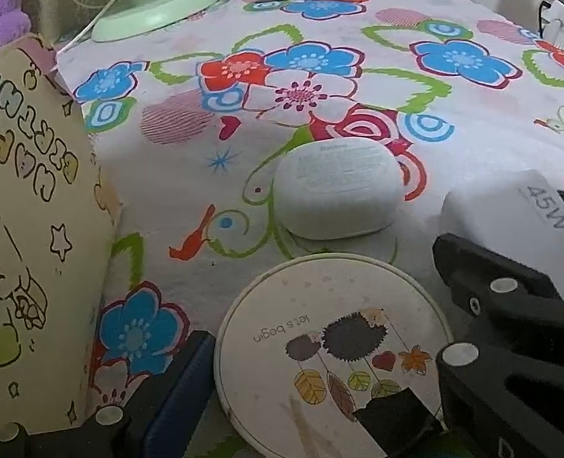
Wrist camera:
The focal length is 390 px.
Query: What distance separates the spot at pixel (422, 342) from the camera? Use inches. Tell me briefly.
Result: I'd estimate 4.3 in.
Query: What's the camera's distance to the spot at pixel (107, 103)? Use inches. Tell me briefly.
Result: It's 10.5 in away.
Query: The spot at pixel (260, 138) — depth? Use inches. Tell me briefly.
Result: Maybe 8.0 in.
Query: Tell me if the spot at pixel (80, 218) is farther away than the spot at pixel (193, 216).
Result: No.
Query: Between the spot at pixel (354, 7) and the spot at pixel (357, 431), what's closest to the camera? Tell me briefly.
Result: The closer one is the spot at pixel (357, 431).
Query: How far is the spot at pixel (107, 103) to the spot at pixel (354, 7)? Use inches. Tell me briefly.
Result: It comes to 9.8 in.
